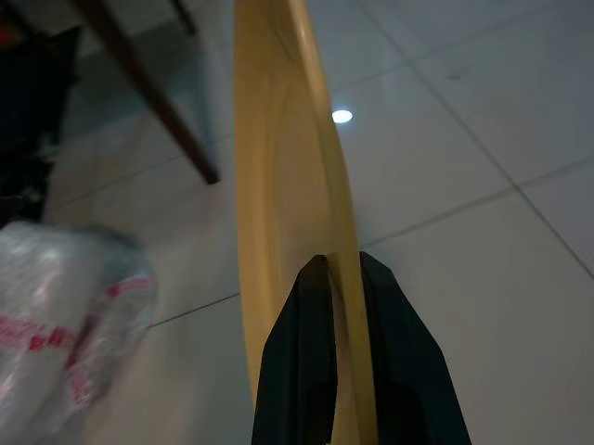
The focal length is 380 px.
Question: Depth of the spot at pixel x=98, y=286 from the viewer in centimetres? Round it.
Answer: 80

Question: the spot at pixel x=425, y=88 further from lens than the spot at pixel x=523, y=126
Answer: yep

Question: So which is further, the spot at pixel x=89, y=287 or the spot at pixel x=398, y=317?
Answer: spot at pixel x=89, y=287

